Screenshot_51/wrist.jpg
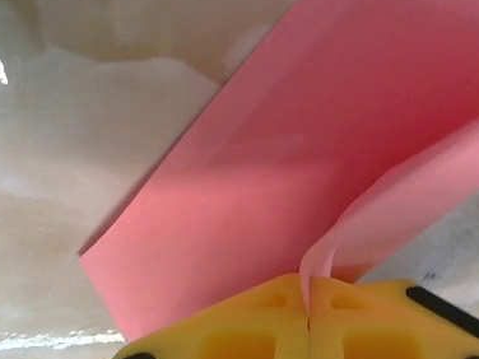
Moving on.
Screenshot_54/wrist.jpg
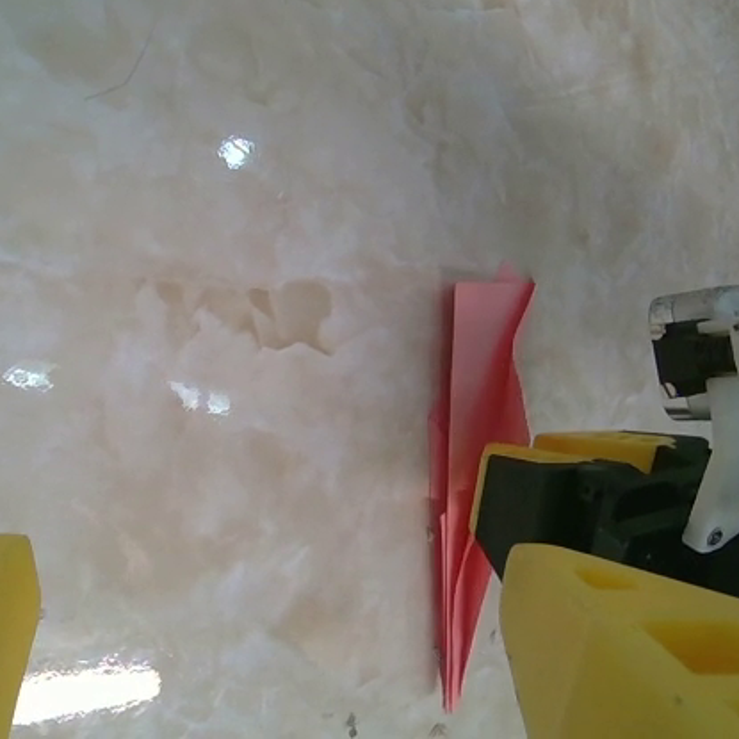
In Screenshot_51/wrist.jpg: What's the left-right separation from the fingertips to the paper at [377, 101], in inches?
right 0.6

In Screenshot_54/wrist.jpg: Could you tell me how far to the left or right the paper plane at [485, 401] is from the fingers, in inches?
right 4.0

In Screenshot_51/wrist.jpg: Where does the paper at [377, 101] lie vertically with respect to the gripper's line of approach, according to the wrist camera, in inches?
up 1.1

